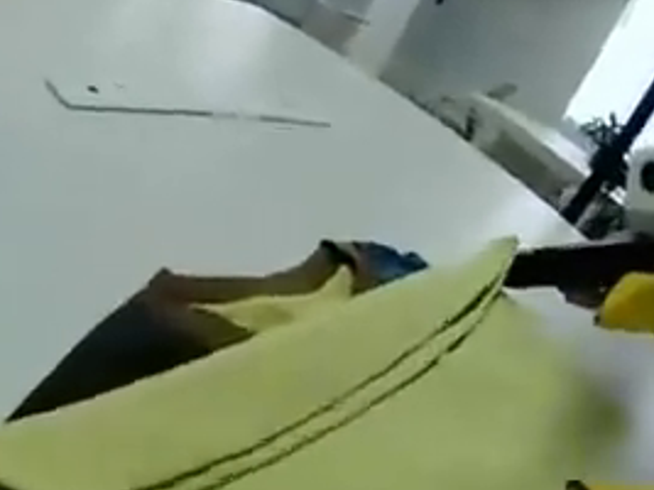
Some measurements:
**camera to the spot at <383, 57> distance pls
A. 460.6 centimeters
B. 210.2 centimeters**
A

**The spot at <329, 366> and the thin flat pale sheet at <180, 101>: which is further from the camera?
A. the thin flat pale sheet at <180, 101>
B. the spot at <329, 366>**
A

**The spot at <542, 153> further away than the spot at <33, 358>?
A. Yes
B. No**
A

